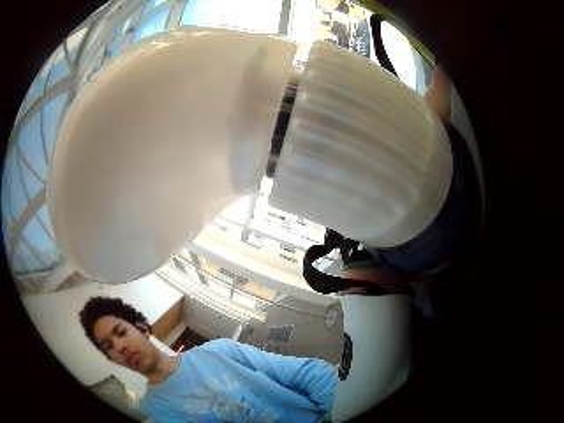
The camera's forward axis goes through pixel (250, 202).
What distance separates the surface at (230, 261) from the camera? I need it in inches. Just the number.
48.3

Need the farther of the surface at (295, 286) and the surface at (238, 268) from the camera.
surface at (238, 268)

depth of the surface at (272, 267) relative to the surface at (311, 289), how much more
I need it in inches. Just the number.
9.6

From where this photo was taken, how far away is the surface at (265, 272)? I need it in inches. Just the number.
45.6

